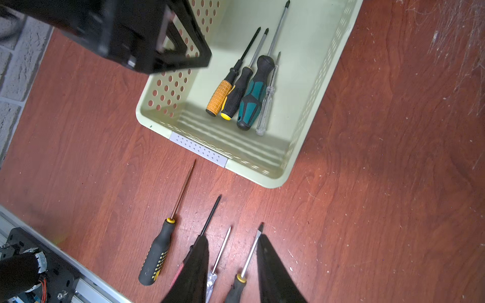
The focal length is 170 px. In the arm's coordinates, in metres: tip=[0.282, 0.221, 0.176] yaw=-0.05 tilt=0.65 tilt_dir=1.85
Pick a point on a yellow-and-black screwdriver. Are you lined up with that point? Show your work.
Yellow-and-black screwdriver: pixel (160, 245)
Spot straight below the gripper: (259, 200)
Gap right in the picture ≈ -0.150 m
Gap up in the picture ≈ -0.066 m
Picture right, in the arm's axes = (cos(yaw), sin(yaw)) = (cos(-0.05), sin(-0.05)) = (0.999, -0.050)
Picture up, in the arm's axes = (-sin(yaw), cos(yaw)) = (0.050, 0.999)
Move = gap right * picture right + gap up * picture up = -0.150 * (0.999, -0.050) + (-0.066) * (0.050, 0.999) = (-0.153, -0.058) m
New position = tip + move = (0.282, 0.221) + (-0.153, -0.058) = (0.129, 0.163) m
Distance to move = sqrt((-0.153)^2 + (-0.058)^2) = 0.164 m
Lined up (within 0.02 m)? 0.164 >= 0.02, so no
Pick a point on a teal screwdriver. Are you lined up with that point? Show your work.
Teal screwdriver: pixel (251, 101)
Spot straight below the gripper: (259, 200)
Gap right in the picture ≈ -0.006 m
Gap up in the picture ≈ 0.134 m
Picture right, in the arm's axes = (cos(yaw), sin(yaw)) = (cos(-0.05), sin(-0.05)) = (0.999, -0.050)
Picture up, in the arm's axes = (-sin(yaw), cos(yaw)) = (0.050, 0.999)
Move = gap right * picture right + gap up * picture up = -0.006 * (0.999, -0.050) + 0.134 * (0.050, 0.999) = (0.001, 0.134) m
New position = tip + move = (0.282, 0.221) + (0.001, 0.134) = (0.283, 0.355) m
Distance to move = sqrt(0.001^2 + 0.134^2) = 0.134 m
Lined up (within 0.02 m)? 0.134 >= 0.02, so no
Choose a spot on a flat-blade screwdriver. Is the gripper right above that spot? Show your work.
Flat-blade screwdriver: pixel (233, 99)
Spot straight below the gripper: (259, 200)
Gap right in the picture ≈ -0.034 m
Gap up in the picture ≈ 0.142 m
Picture right, in the arm's axes = (cos(yaw), sin(yaw)) = (cos(-0.05), sin(-0.05)) = (0.999, -0.050)
Picture up, in the arm's axes = (-sin(yaw), cos(yaw)) = (0.050, 0.999)
Move = gap right * picture right + gap up * picture up = -0.034 * (0.999, -0.050) + 0.142 * (0.050, 0.999) = (-0.027, 0.144) m
New position = tip + move = (0.282, 0.221) + (-0.027, 0.144) = (0.255, 0.365) m
Distance to move = sqrt((-0.027)^2 + 0.144^2) = 0.147 m
Lined up (within 0.02 m)? 0.147 >= 0.02, so no
